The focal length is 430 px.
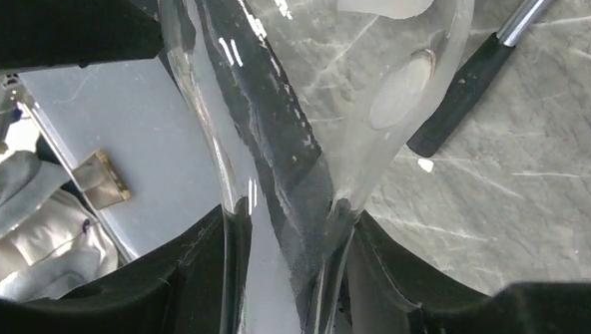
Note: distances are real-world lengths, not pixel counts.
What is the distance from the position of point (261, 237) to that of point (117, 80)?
1.351ft

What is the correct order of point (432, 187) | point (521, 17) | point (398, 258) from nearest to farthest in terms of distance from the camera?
point (398, 258), point (521, 17), point (432, 187)

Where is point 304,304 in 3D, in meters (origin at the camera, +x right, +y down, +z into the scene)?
(0.002, 0.033, 0.105)

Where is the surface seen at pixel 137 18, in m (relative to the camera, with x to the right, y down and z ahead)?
(-0.056, -0.053, 0.153)

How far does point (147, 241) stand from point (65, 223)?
45.6 centimetres

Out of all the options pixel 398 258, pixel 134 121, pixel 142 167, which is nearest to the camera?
pixel 398 258

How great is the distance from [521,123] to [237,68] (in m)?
0.174

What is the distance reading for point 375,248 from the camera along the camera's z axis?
0.098 meters

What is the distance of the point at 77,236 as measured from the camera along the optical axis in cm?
100.5

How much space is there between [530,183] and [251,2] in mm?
195

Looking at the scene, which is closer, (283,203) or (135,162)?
(283,203)

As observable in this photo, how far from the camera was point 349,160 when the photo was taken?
10.3cm

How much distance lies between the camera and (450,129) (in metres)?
0.230

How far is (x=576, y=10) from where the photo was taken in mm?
174

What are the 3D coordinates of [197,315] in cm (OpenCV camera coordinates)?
(-2.0, 3.0, 8.8)

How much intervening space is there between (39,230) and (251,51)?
1.047m

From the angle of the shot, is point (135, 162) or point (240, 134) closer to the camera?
point (240, 134)

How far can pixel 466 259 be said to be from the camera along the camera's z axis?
27.7 cm

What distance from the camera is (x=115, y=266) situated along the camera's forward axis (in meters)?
1.028

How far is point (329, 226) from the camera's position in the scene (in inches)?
4.18

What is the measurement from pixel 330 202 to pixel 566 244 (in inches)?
7.32

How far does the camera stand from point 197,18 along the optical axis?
8.9 centimetres

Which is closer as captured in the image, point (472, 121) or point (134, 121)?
point (472, 121)
